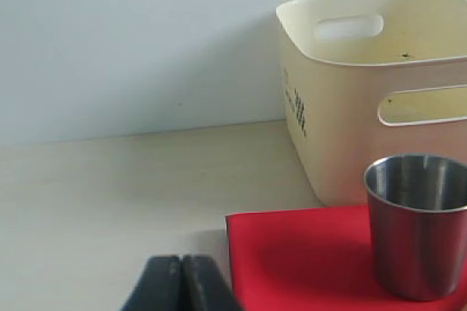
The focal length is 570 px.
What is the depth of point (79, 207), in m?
0.554
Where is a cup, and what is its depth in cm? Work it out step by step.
Position in the image: (425, 197)
Opposite edges: (390, 292), (434, 155)
Span in pixels = sqrt((434 - 390)**2 + (292 - 155)**2) = 144 px
Physical span ~ 9.7 cm
Depth = focal length * physical span / span in pixels = 570 * 9.7 / 144 = 38.4 cm
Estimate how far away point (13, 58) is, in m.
0.644
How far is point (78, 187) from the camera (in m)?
0.590
